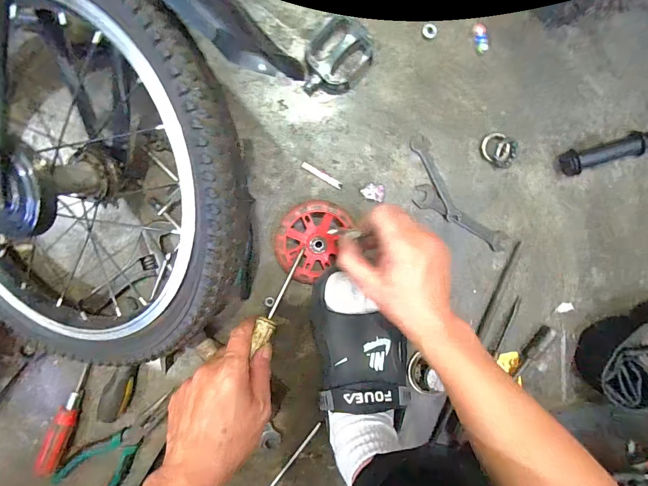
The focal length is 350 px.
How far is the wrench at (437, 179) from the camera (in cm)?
44.1
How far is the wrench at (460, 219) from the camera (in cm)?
45.3
